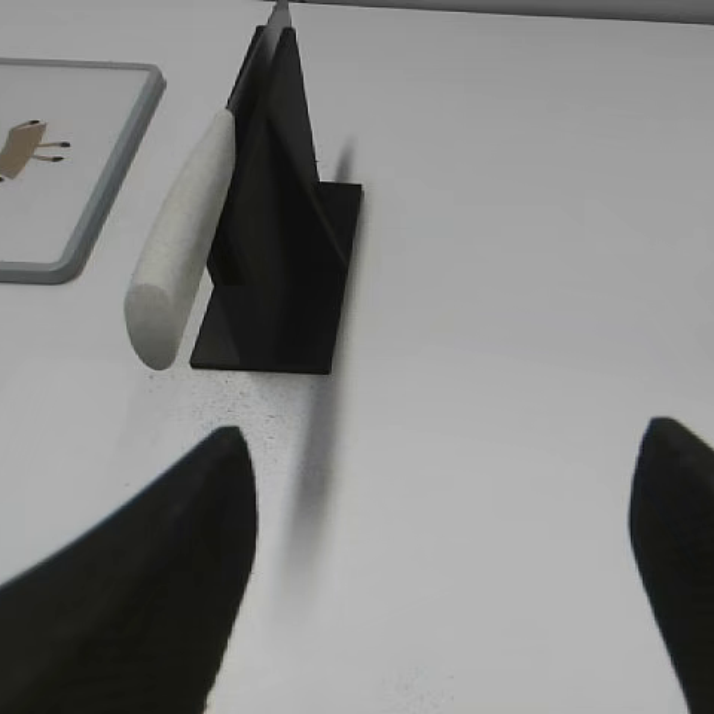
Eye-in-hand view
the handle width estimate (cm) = 2
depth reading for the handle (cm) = 27
